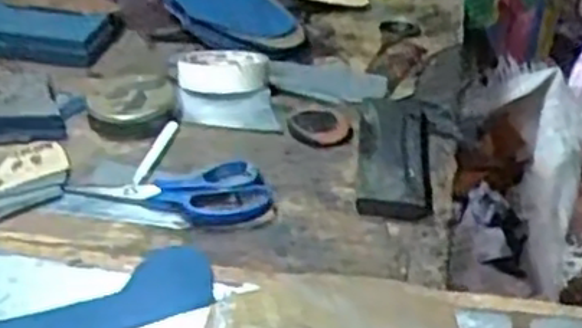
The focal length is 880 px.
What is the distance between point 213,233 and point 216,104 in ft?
0.615

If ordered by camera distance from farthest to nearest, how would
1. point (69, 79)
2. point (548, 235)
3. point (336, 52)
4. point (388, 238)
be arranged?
1. point (548, 235)
2. point (336, 52)
3. point (69, 79)
4. point (388, 238)

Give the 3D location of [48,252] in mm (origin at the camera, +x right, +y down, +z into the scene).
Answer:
(-166, 60, 597)

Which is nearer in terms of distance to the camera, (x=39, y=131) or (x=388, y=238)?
(x=388, y=238)

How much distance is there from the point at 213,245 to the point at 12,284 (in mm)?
142

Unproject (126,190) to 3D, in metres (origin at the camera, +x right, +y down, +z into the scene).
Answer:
(-0.127, 0.021, 0.677)

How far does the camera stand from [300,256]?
2.027 ft

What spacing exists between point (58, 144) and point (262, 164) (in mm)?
173

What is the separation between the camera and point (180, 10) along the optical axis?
3.040 feet

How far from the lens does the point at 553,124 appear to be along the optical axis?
3.444ft

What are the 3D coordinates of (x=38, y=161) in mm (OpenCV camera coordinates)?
(-205, -2, 711)

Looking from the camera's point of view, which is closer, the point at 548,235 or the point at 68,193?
the point at 68,193

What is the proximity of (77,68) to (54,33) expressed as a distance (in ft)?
0.164

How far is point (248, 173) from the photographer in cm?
69.4

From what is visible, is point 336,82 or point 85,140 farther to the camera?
point 336,82

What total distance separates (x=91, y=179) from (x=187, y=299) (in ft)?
0.630

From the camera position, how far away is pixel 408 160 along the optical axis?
2.289ft

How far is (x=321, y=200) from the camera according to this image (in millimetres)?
673

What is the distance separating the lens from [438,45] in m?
0.931

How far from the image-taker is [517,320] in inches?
20.08

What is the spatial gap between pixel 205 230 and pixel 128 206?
0.222 feet

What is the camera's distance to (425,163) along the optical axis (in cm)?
70.6

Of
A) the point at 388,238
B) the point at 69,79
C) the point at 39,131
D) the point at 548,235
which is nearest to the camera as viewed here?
the point at 388,238
